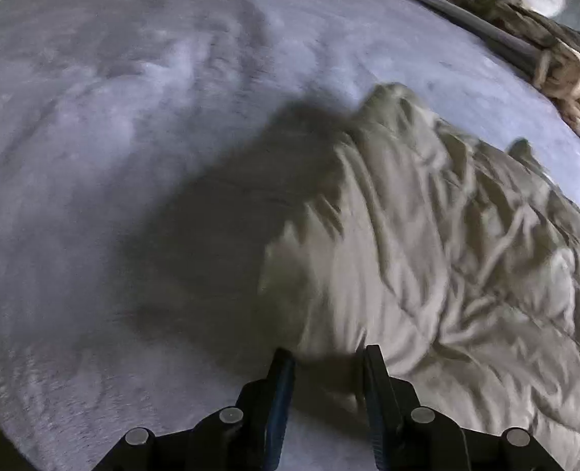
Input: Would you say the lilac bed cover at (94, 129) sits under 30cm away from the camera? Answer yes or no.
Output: Yes.
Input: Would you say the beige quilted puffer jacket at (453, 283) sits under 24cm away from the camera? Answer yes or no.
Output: Yes.
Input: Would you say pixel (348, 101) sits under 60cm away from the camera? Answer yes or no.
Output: Yes.
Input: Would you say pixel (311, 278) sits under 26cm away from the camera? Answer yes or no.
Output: Yes.
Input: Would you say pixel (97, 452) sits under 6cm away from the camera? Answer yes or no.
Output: No.
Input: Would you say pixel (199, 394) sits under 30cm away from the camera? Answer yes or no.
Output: Yes.
